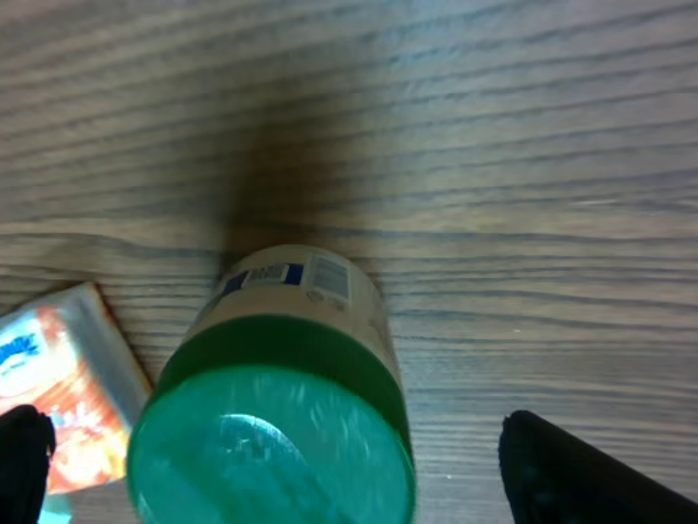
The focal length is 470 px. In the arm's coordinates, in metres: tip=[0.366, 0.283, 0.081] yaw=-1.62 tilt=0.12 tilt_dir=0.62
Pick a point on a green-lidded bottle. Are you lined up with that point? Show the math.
Green-lidded bottle: at (271, 434)
Going straight down, the gripper lands at: (283, 433)
Error right in the image ~ -0.002 m
Error up in the image ~ 0.002 m
Image right, in the arm's axes = (cos(yaw), sin(yaw)) = (cos(-1.62), sin(-1.62)) = (-0.049, -0.999)
Image up, in the arm's axes = (-sin(yaw), cos(yaw)) = (0.999, -0.049)
Move = error right * image right + error up * image up = -0.002 * (-0.049, -0.999) + 0.002 * (0.999, -0.049) = (0.002, 0.002) m
New position = tip + move = (0.366, 0.283) + (0.002, 0.002) = (0.368, 0.285) m
Distance to move = sqrt(0.002**2 + 0.002**2) = 0.003 m
Lined up (within 0.02 m)? 0.003 < 0.02, so yes
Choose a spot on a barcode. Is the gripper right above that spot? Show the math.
Barcode: at (329, 274)
Going straight down, the gripper lands at: (283, 433)
Error right in the image ~ 0.009 m
Error up in the image ~ 0.012 m
Image right, in the arm's axes = (cos(yaw), sin(yaw)) = (cos(-1.62), sin(-1.62)) = (-0.049, -0.999)
Image up, in the arm's axes = (-sin(yaw), cos(yaw)) = (0.999, -0.049)
Move = error right * image right + error up * image up = 0.009 * (-0.049, -0.999) + 0.012 * (0.999, -0.049) = (0.012, -0.010) m
New position = tip + move = (0.366, 0.283) + (0.012, -0.010) = (0.378, 0.273) m
Distance to move = sqrt(0.012**2 + (-0.010)**2) = 0.016 m
Lined up (within 0.02 m)? 0.016 < 0.02, so yes
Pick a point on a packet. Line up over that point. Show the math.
Packet: at (48, 358)
Going straight down, the gripper lands at: (283, 433)
Error right in the image ~ -0.087 m
Error up in the image ~ -0.022 m (as if seen from straight overhead; perspective puts the point's pixel above the landing spot)
Image right, in the arm's axes = (cos(yaw), sin(yaw)) = (cos(-1.62), sin(-1.62)) = (-0.049, -0.999)
Image up, in the arm's axes = (-sin(yaw), cos(yaw)) = (0.999, -0.049)
Move = error right * image right + error up * image up = -0.087 * (-0.049, -0.999) + (-0.022) * (0.999, -0.049) = (-0.018, 0.088) m
New position = tip + move = (0.366, 0.283) + (-0.018, 0.088) = (0.348, 0.371) m
Distance to move = sqrt((-0.018)**2 + 0.088**2) = 0.090 m
Lined up to begin with (within 0.02 m)? 0.090 >= 0.02, so no
